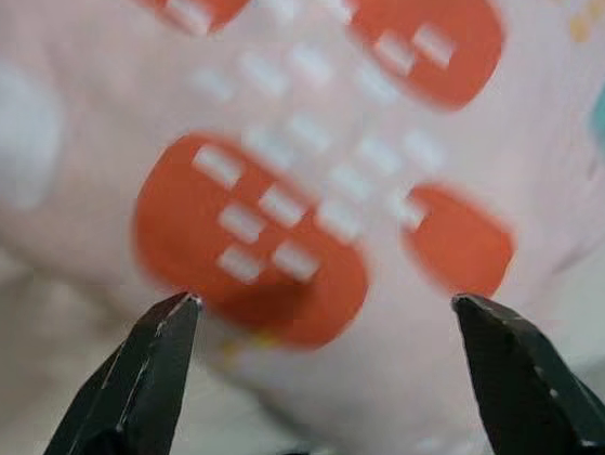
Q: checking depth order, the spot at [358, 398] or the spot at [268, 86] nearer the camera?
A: the spot at [268, 86]
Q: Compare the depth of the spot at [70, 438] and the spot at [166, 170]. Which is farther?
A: the spot at [166, 170]
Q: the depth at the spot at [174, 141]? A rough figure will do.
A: ~13 centimeters
